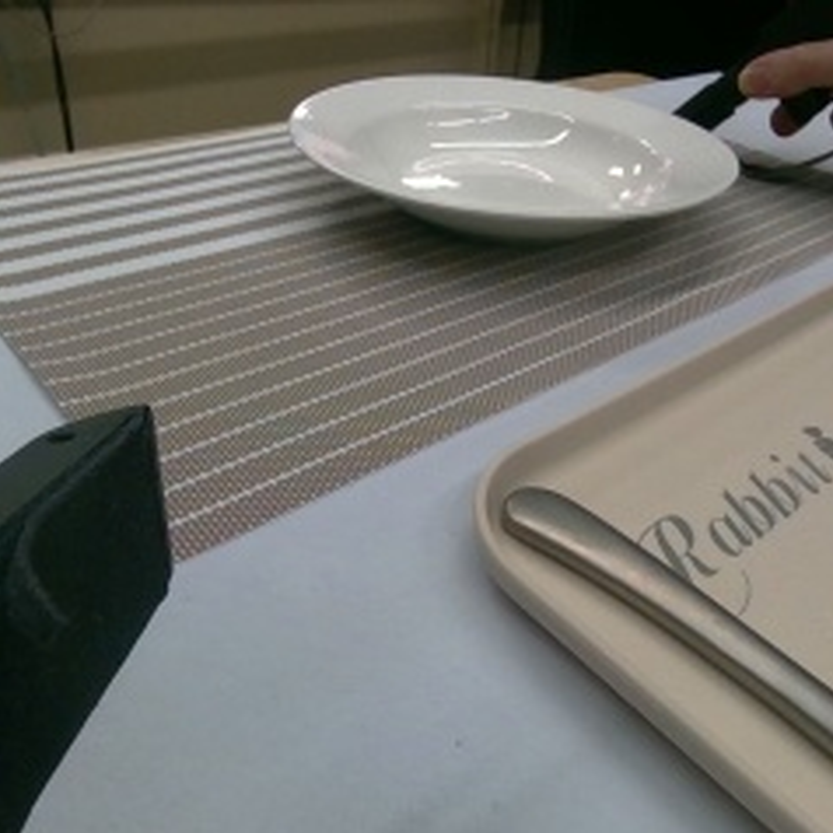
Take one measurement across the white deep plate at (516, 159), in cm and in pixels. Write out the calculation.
Real size: about 19.4 cm
Edges: (296, 139), (732, 179)
Size in pixels = sqrt((732 - 296)^2 + (179 - 139)^2) = 438 px
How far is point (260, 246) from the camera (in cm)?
32.4
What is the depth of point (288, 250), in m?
0.32
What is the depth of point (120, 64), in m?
1.35
